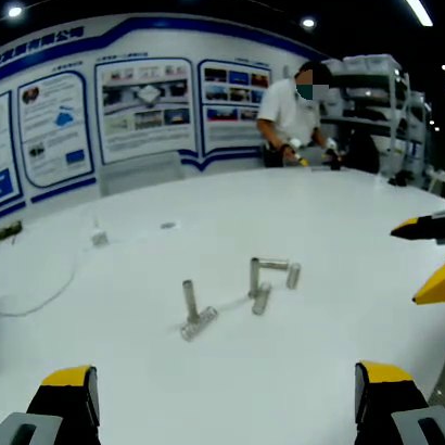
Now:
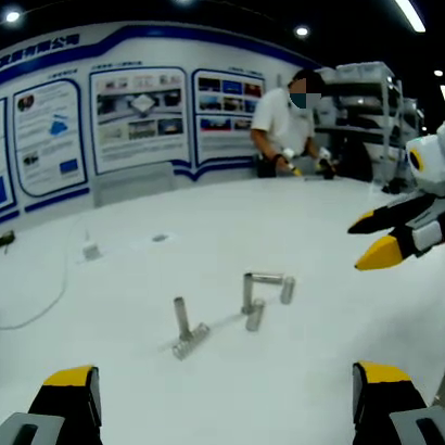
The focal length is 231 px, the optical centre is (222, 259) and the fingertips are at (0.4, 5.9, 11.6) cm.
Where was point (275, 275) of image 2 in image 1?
[281, 261]
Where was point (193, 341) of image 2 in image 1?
[201, 324]
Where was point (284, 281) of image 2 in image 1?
[290, 267]
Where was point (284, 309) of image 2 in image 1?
[290, 294]
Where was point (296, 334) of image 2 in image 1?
[301, 320]
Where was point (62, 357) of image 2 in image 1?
[71, 341]
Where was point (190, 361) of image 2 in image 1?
[198, 343]
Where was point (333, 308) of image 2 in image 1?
[338, 295]
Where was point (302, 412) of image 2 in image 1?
[308, 399]
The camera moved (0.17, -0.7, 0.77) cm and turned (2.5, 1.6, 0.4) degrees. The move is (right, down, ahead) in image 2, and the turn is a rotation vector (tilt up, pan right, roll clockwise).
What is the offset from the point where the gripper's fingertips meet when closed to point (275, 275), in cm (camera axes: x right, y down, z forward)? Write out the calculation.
Same point in image 1: (281, 261)
Lens distortion: small
Corrected for the turn = (281, 261) rotated by (-2.5, -1.6, -0.4) degrees = (274, 271)
Parallax in y = 271 − 275 = -4 px, too small to triangulate
Estimated depth ≈ 36.6 cm
Right of the camera ≈ 8.6 cm
Down from the camera ≈ 2.5 cm
Offset = (right, down, depth) − fingertips = (8.6, 2.5, 36.6) − (0.4, 5.9, 11.6) = (8.2, -3.4, 25.0) cm
Between the fingers? no
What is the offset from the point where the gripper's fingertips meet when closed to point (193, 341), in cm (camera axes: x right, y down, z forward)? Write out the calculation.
Same point in image 1: (201, 324)
Lens distortion: small
Corrected for the turn = (201, 324) rotated by (-2.5, -1.6, -0.4) degrees = (195, 335)
Parallax in y = 335 − 341 = -6 px, too small to triangulate
Estimated depth ≈ 26.2 cm
Right of the camera ≈ -3.4 cm
Down from the camera ≈ 9.8 cm
Offset = (right, down, depth) − fingertips = (-3.4, 9.8, 26.2) − (0.4, 5.9, 11.6) = (-3.8, 3.9, 14.6) cm
Between the fingers? no
